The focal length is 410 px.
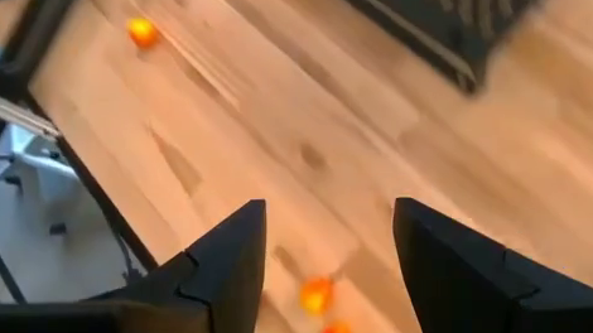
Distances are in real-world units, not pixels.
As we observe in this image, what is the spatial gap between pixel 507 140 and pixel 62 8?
63.2cm

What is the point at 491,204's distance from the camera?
37.3 cm

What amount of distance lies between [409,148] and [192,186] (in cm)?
27.1

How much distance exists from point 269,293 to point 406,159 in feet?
0.713

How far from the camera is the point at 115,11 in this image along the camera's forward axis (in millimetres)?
568

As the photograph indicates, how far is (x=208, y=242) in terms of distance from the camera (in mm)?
78

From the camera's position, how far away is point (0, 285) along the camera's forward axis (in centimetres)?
206.3

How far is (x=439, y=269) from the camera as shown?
0.081 m

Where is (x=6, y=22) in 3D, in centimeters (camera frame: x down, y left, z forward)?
(-24.1, 48.3, 66.4)

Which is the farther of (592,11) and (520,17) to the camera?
(592,11)

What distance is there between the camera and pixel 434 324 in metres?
0.084

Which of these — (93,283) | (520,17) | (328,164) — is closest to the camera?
(520,17)

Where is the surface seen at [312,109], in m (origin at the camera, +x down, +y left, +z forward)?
(-0.063, -0.017, 0.445)

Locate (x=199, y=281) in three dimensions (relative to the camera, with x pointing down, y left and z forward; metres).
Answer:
(0.018, 0.015, 0.064)

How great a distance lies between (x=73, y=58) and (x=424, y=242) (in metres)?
0.659

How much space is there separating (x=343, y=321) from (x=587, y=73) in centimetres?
32.5

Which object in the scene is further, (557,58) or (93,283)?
(93,283)

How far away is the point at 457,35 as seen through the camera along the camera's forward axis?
254mm

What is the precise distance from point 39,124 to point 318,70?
1.484ft

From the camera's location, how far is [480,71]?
0.258 meters

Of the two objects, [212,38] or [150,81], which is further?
[150,81]

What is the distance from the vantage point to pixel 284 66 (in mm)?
458

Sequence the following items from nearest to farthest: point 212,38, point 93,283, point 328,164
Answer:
point 328,164
point 212,38
point 93,283
